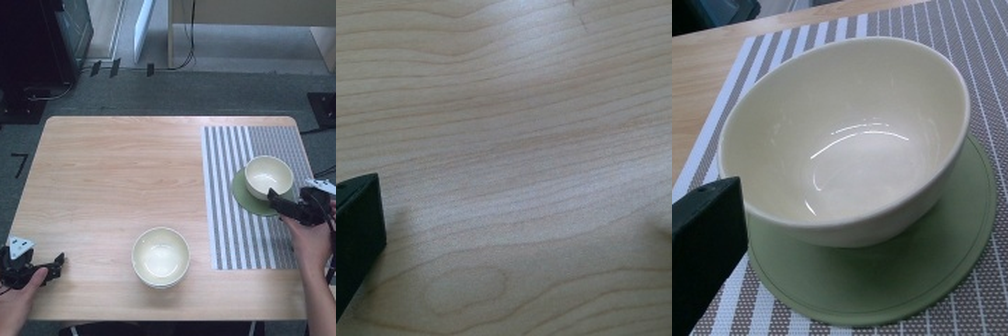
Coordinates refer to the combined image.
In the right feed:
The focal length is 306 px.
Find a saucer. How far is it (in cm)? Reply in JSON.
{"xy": [923, 266], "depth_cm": 15.8}
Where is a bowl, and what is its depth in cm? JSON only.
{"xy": [853, 132], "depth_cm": 20.6}
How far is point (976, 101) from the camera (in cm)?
22.6
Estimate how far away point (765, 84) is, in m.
0.176
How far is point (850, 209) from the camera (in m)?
0.183
